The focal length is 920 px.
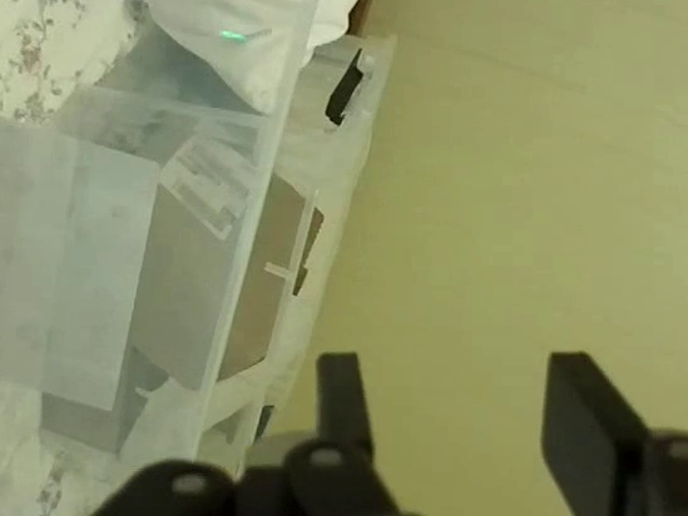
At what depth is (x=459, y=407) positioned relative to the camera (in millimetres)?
1355

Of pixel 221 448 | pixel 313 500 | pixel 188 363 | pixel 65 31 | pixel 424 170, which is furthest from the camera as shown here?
pixel 424 170

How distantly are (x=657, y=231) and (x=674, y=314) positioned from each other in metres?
0.121

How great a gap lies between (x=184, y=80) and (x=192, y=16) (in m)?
0.156

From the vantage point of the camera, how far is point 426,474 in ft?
4.532

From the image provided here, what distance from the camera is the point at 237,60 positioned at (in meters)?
0.868

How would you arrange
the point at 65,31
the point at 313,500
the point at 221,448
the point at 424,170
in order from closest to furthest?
the point at 313,500
the point at 65,31
the point at 221,448
the point at 424,170

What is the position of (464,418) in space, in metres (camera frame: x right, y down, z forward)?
(0.176, 0.239, 1.358)

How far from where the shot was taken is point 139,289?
532 millimetres

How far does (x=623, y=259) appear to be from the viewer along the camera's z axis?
1255mm

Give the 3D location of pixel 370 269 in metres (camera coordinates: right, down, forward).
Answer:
(0.037, 0.018, 1.324)

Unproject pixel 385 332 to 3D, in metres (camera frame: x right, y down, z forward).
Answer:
(0.059, 0.110, 1.344)

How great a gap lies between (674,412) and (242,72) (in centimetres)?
81.0

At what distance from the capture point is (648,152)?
3.957 feet

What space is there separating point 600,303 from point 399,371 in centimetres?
30.0

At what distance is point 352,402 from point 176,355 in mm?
422

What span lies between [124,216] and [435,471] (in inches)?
39.58

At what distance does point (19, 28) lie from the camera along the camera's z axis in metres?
0.710

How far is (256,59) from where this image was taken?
0.861 metres

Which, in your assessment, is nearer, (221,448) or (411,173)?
(221,448)

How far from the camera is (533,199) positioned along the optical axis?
1256 mm

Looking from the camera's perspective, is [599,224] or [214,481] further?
[599,224]

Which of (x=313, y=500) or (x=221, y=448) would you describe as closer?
(x=313, y=500)
